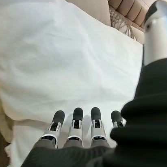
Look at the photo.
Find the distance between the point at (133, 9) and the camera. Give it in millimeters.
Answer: 1411 millimeters
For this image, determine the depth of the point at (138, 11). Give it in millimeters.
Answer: 1463 millimeters
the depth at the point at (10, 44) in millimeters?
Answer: 196 millimeters
